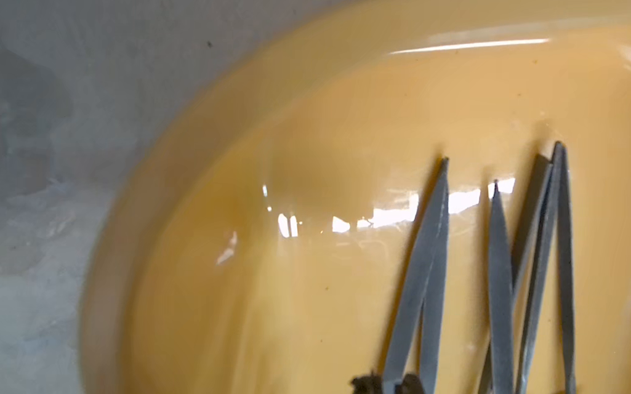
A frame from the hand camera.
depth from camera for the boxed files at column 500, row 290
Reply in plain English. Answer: Seen from the camera, the boxed files at column 500, row 290 lies at a depth of 133 mm.
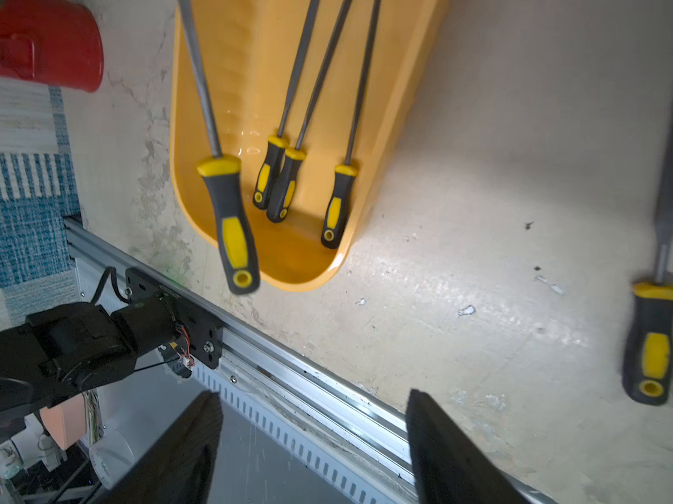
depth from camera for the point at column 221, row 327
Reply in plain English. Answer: Seen from the camera, the point at column 221, row 327 lies at a depth of 347 mm.
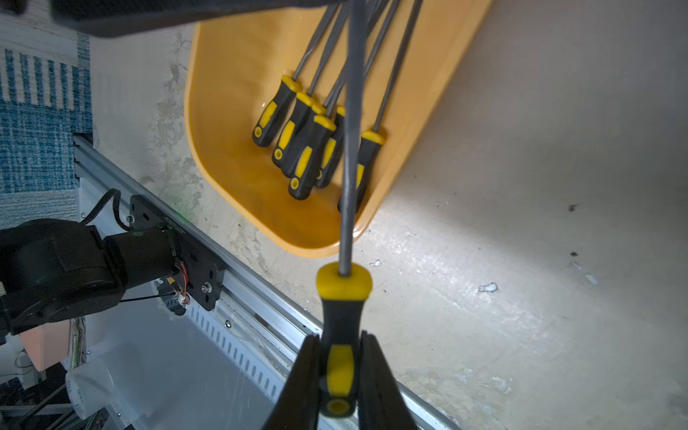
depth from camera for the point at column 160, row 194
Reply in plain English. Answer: Seen from the camera, the point at column 160, row 194 lies at a depth of 341 mm.
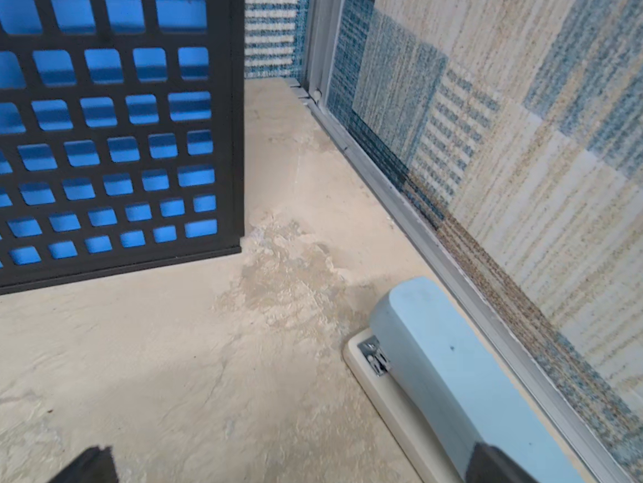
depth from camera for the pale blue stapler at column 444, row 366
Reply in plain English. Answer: Seen from the camera, the pale blue stapler at column 444, row 366 lies at a depth of 186 mm.
